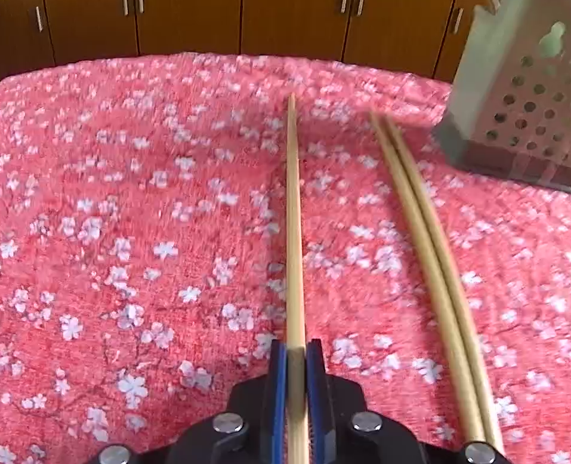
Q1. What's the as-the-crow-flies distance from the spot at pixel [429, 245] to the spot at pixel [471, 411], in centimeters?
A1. The 3D distance between the spot at pixel [429, 245] and the spot at pixel [471, 411] comes to 8.5 cm.

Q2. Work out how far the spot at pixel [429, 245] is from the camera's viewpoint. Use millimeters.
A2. The spot at pixel [429, 245] sits 173 mm from the camera.

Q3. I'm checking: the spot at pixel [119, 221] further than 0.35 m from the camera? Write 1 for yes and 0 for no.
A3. 0

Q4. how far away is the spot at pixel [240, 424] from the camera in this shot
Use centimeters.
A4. The depth of the spot at pixel [240, 424] is 7.1 cm.

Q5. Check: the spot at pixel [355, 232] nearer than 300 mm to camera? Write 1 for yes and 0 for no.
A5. 1

